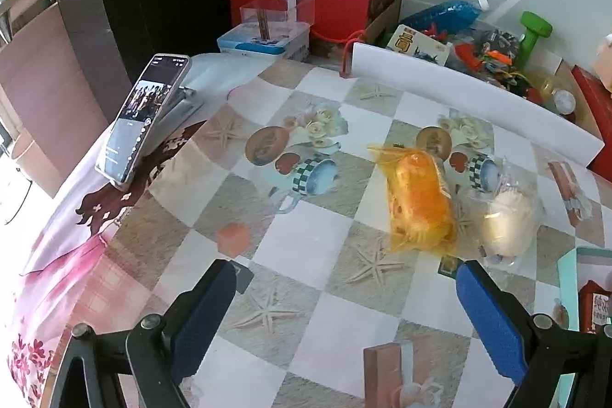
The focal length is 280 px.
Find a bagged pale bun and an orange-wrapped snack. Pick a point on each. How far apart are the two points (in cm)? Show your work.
Bagged pale bun: pixel (507, 220), depth ≈ 20.0 cm
Orange-wrapped snack: pixel (420, 203), depth ≈ 20.1 cm
Gap in the image plane ≈ 7.8 cm
Depth gap = 20.1 − 20.0 = 0.1 cm
Total distance = √(gap in the image plane² + depth gap²) = √(7.8² + 0.1²) = 7.8 cm
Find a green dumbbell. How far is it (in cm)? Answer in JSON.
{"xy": [535, 34], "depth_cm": 42.0}
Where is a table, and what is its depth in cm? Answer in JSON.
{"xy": [327, 333], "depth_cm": 18.1}
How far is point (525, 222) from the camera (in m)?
0.202
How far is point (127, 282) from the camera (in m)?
0.165
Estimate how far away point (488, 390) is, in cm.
15.3
